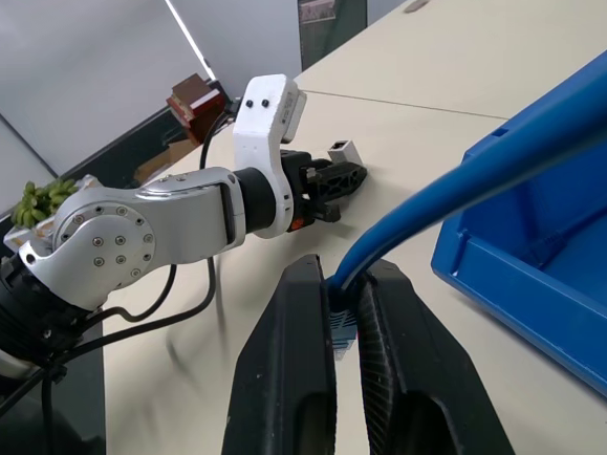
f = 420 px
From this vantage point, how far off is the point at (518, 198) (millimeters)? Relative to the camera, the point at (518, 198) sits at a depth of 203mm.
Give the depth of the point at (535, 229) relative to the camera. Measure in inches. Relative to the camera, the point at (535, 229) sits at a depth of 8in.
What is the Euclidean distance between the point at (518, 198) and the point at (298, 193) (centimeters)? The point at (298, 193) lies at a distance from the point at (518, 198) of about 16cm.
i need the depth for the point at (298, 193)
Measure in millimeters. In camera coordinates, the point at (298, 193) has a depth of 316mm.
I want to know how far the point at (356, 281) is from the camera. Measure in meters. From the lens, the point at (356, 281) is about 0.08m away.
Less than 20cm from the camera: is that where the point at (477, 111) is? No.
